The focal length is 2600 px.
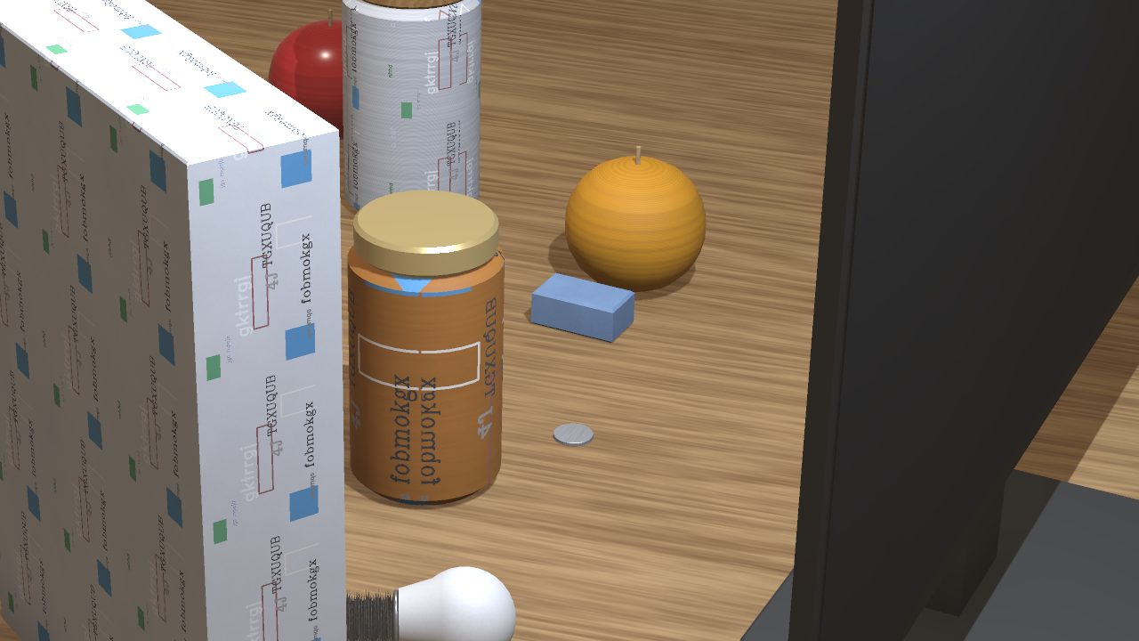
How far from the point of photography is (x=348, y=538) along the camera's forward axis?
119.4 cm

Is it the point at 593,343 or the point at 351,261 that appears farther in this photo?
the point at 593,343

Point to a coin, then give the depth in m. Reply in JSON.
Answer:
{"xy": [573, 434], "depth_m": 1.281}

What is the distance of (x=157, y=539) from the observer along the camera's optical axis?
3.127ft

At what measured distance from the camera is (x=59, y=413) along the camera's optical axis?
1.007m

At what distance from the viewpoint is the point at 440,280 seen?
1.167m

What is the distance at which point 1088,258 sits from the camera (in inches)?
46.01

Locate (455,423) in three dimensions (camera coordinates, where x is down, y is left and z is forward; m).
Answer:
(0.047, 0.053, 1.198)

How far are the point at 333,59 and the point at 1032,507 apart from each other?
555mm

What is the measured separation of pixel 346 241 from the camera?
147.6 centimetres

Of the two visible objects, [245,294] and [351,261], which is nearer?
[245,294]

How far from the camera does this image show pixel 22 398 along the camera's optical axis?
1.037m

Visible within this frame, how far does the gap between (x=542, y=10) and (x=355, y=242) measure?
66.9cm

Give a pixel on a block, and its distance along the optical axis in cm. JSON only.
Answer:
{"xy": [583, 307], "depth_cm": 137.1}

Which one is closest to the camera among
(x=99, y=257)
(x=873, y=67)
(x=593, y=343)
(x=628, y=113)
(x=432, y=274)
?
(x=873, y=67)

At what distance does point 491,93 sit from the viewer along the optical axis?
1.680 m

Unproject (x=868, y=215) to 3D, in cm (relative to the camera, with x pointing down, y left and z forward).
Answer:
(-3.3, -9.5, 82.7)

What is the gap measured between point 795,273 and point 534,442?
244mm

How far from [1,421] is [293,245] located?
9.25 inches
